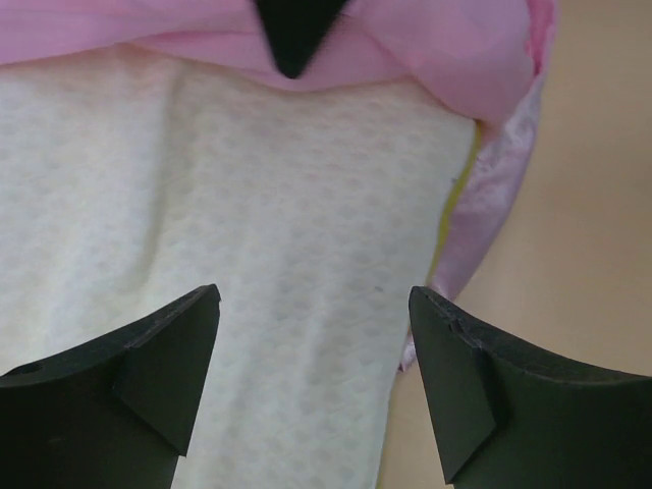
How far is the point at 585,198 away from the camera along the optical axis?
0.29m

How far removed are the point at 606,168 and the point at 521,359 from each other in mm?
282

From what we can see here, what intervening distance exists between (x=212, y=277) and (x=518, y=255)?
0.694ft

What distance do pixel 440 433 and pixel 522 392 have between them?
0.06 metres

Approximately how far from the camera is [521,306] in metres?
0.28

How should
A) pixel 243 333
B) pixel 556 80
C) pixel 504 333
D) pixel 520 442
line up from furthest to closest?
pixel 556 80 > pixel 243 333 > pixel 504 333 > pixel 520 442

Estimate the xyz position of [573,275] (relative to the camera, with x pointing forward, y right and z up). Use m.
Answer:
(0.282, 0.174, -0.018)

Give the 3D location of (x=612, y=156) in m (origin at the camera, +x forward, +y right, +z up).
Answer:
(0.292, 0.211, 0.070)

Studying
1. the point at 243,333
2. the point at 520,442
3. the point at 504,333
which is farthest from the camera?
the point at 243,333

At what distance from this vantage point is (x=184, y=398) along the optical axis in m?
0.12

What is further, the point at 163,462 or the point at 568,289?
the point at 568,289

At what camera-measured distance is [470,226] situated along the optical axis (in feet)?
0.82

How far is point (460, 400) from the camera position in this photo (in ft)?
0.30

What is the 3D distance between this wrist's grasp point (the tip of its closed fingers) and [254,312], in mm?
83

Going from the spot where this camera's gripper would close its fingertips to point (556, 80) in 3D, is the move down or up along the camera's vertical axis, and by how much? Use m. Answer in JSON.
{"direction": "up", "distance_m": 0.147}

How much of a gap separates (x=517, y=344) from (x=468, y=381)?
0.01 meters

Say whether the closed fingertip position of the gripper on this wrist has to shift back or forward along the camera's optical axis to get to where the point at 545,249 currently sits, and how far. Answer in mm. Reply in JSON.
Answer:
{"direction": "forward", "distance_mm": 136}

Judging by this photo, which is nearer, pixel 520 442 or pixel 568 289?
pixel 520 442

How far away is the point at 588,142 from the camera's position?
0.29 m

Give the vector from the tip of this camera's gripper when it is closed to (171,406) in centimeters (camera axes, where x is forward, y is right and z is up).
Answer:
(-4.3, -3.6, -2.6)

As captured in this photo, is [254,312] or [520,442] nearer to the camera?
[520,442]

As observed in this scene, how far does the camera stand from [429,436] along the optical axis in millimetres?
232

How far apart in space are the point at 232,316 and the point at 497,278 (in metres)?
0.19

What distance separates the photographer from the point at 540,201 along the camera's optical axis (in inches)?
11.46

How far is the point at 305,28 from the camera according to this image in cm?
15.7

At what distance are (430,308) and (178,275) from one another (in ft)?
0.52

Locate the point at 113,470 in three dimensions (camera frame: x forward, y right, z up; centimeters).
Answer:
(8.0, -4.4, -4.4)
